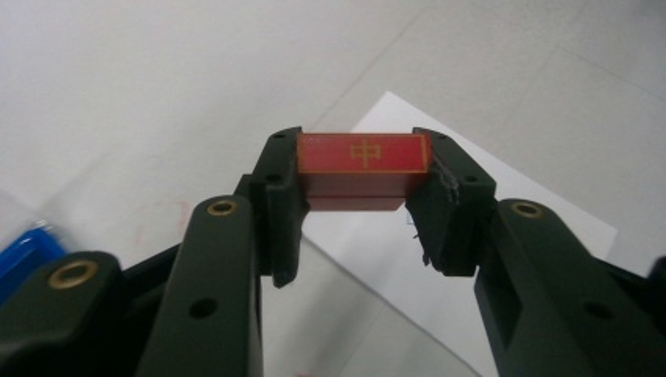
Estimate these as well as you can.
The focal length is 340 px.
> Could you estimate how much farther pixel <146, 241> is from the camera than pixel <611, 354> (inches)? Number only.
5
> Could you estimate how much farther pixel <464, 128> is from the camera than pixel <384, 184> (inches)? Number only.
4
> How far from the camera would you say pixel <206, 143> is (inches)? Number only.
8
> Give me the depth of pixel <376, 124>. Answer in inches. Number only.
8
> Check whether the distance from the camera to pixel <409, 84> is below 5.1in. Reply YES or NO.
NO
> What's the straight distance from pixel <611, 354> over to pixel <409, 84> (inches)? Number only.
8
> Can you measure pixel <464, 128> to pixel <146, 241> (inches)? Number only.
8
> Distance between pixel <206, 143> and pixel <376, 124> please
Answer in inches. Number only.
4
